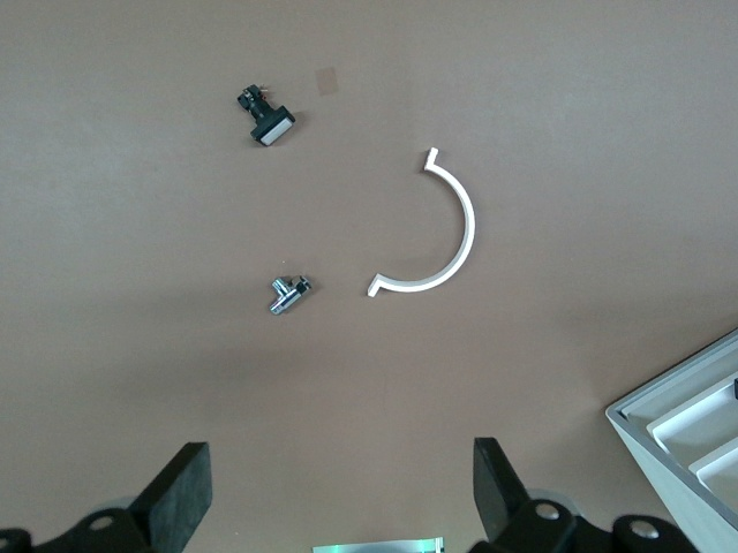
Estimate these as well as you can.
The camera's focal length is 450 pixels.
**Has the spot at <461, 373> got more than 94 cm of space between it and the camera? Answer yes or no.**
no

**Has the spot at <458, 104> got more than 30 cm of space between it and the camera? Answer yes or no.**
yes

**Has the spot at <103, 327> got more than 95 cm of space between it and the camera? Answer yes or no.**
no

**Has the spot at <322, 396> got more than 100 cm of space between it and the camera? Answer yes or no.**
no

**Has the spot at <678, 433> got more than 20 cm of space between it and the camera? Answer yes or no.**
yes

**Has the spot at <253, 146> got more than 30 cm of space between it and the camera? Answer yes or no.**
yes

